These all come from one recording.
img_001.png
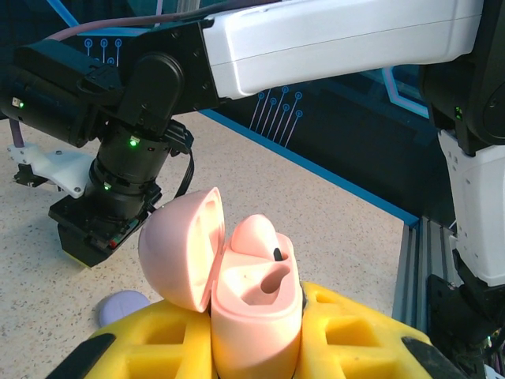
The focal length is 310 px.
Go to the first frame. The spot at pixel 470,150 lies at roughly 25.4 centimetres from the camera.
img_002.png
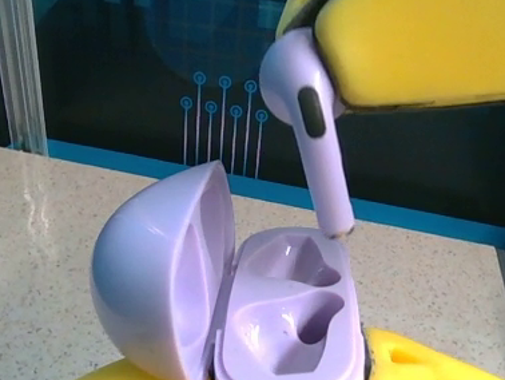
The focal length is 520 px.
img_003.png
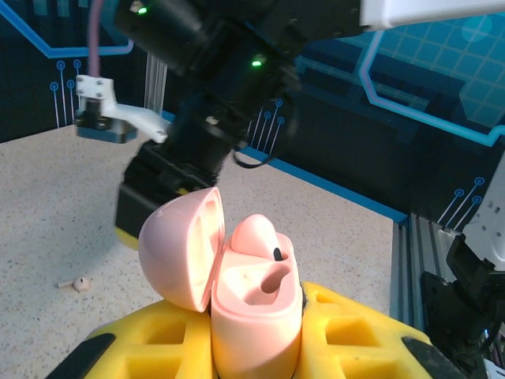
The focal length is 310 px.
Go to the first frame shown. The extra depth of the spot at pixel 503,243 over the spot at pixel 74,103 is 8.3 centimetres.
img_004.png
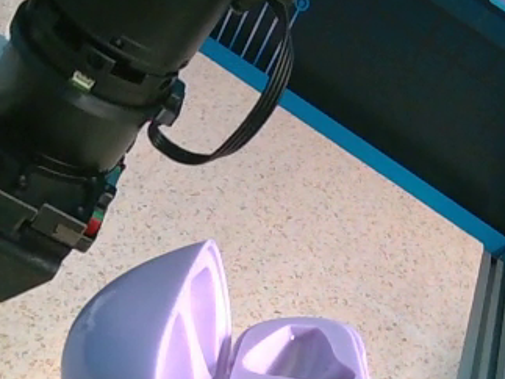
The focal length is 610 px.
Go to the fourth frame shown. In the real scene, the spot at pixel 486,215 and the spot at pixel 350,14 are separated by 28.5 centimetres, point to point.
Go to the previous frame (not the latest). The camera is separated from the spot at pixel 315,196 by 67.0 centimetres.
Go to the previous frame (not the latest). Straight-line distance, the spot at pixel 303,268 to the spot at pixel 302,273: 1.2 centimetres.
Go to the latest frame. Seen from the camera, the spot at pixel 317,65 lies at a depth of 74.3 centimetres.
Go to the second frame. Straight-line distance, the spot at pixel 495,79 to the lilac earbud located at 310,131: 2.8 centimetres.
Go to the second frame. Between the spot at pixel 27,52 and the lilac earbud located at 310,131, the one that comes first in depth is the lilac earbud located at 310,131.
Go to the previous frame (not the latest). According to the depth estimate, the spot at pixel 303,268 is 47.3 centimetres from the camera.
